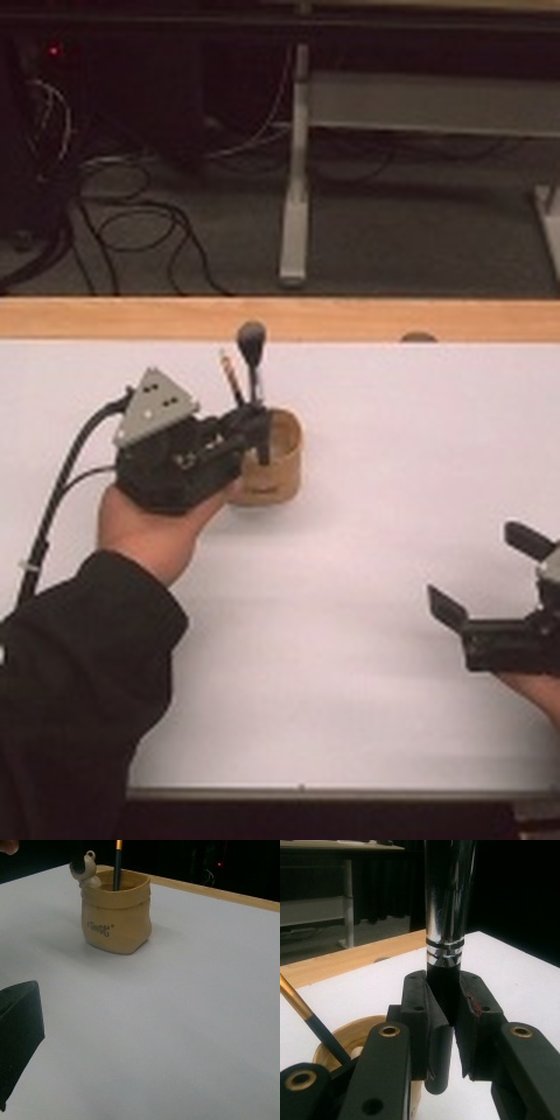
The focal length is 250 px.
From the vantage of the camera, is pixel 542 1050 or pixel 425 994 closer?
pixel 542 1050

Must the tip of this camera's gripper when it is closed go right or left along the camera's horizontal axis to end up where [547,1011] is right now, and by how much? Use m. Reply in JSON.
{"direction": "right", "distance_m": 0.173}

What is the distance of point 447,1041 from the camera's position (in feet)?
0.297

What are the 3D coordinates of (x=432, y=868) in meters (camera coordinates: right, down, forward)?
(0.003, -0.031, 0.071)

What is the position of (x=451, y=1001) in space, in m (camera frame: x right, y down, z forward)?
(0.012, 0.008, 0.096)

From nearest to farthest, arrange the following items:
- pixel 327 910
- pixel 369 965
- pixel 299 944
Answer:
pixel 369 965 < pixel 327 910 < pixel 299 944

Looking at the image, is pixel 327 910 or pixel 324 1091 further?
pixel 327 910

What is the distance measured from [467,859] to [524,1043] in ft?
0.166

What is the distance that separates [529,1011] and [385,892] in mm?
2099

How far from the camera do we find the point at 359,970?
15.32 inches

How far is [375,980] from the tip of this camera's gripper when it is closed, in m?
0.270

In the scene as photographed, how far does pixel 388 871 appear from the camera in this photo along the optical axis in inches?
84.85

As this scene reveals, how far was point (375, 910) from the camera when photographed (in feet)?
7.389

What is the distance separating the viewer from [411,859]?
1.238 metres

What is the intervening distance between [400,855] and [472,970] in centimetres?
96.4

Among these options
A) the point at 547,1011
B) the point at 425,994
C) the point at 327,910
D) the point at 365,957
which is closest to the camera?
the point at 425,994

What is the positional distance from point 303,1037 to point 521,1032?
0.827 feet

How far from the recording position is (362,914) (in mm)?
2179

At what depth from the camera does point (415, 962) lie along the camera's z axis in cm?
43.0

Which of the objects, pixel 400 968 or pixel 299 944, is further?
pixel 299 944

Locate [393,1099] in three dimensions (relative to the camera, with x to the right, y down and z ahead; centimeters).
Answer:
(-0.5, 2.3, 4.9)

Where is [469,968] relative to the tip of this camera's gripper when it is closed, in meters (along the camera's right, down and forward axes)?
(0.077, -0.027, 0.324)

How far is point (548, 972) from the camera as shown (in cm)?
46.1

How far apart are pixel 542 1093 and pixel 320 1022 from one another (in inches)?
5.52

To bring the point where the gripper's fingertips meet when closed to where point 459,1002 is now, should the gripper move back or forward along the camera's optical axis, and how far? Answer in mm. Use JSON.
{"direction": "back", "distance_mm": 20}

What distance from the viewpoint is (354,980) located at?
366mm

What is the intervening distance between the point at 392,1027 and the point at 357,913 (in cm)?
218.7
